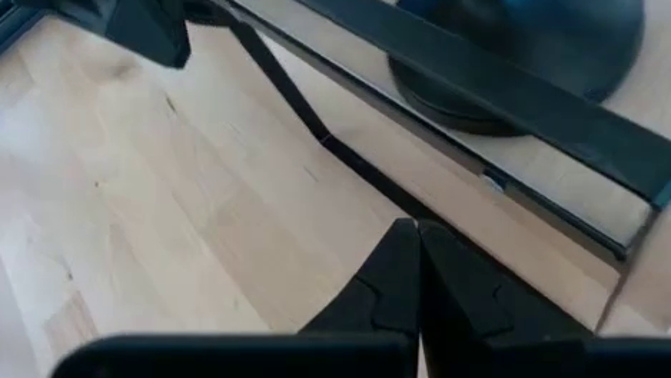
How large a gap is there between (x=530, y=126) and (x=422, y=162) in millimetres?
209

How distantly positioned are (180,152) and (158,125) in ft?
0.146

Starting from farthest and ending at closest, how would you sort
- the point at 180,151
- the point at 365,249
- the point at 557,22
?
the point at 180,151
the point at 365,249
the point at 557,22

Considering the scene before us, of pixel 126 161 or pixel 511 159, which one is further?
pixel 126 161

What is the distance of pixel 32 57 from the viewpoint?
533mm

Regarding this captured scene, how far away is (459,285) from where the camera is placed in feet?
0.236

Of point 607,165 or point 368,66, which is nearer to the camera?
point 607,165

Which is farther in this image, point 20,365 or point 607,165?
point 20,365

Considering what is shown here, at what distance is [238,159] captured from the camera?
0.350 m

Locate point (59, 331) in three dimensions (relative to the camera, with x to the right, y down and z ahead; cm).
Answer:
(-19.4, 10.0, 35.1)

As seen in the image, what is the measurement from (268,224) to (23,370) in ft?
0.664

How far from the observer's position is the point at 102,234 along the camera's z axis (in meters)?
0.374

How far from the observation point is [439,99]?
0.121m

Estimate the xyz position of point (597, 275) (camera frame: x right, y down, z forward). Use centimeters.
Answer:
(13.1, 4.3, 22.3)

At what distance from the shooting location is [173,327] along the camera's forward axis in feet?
1.024

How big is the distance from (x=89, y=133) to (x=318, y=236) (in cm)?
26.4

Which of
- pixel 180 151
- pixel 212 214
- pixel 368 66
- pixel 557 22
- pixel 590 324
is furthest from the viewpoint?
pixel 180 151

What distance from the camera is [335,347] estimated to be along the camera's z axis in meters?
0.035

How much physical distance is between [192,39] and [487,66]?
401mm

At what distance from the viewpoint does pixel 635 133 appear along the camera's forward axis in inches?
2.77

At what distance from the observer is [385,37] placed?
101 millimetres

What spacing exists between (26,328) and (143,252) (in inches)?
4.18

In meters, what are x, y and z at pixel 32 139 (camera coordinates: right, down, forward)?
(-0.288, -0.048, 0.465)
